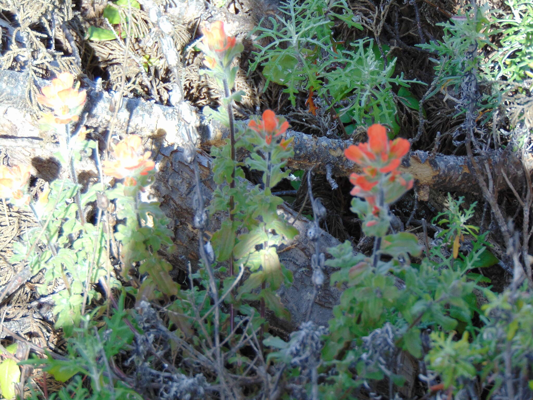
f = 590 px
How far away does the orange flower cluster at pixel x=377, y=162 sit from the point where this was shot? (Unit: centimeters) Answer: Roughly 40.4 centimeters.
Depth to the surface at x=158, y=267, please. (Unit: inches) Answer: Roughly 20.5 inches.
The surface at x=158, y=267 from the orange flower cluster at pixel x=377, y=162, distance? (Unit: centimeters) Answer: Roughly 22.6 centimeters.
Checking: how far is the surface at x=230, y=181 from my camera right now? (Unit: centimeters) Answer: Roughly 52.8 centimeters.
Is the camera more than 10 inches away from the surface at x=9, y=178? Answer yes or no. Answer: Yes.
